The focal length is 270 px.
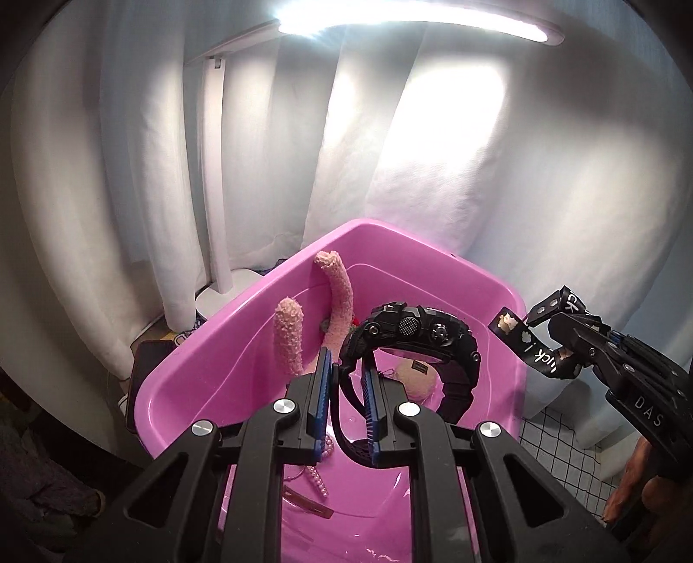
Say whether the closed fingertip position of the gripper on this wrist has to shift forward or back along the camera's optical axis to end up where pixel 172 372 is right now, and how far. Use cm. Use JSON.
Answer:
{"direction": "forward", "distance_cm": 2.4}

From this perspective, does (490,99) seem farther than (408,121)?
No

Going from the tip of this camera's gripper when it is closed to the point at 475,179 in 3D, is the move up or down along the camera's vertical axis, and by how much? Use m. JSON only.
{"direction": "up", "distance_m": 0.156}

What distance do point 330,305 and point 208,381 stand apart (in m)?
0.205

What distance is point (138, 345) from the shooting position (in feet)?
1.090

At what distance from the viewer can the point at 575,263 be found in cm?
23.0

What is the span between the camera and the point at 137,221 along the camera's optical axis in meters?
0.264

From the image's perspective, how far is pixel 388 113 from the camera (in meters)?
0.294

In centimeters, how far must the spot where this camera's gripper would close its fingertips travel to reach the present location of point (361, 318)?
30.6

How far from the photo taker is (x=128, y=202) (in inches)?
9.57

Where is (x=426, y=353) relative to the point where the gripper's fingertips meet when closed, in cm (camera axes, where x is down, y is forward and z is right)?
(-0.7, -1.9, 3.5)

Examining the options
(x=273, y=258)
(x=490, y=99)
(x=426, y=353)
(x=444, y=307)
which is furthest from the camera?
(x=273, y=258)

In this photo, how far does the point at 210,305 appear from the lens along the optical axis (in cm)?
41.1

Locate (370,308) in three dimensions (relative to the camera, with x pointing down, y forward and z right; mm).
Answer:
(29, 420, 37)

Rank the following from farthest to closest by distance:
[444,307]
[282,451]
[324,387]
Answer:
[444,307] → [324,387] → [282,451]

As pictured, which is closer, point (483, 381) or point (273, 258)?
point (483, 381)

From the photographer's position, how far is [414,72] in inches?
8.76

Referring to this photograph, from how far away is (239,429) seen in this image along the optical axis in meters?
0.071

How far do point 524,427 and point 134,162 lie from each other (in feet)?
2.214

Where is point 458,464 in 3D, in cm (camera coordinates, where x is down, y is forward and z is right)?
(5.3, 6.2, 3.3)

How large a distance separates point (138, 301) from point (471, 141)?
1.706 feet

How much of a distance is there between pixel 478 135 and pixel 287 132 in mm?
291

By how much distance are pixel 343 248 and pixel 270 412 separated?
272mm

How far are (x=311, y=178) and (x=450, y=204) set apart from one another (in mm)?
255

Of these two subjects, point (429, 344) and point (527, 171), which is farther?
point (527, 171)

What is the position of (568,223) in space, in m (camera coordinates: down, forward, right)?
(-0.082, 0.238, 0.274)

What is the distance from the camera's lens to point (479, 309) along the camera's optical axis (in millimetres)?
327
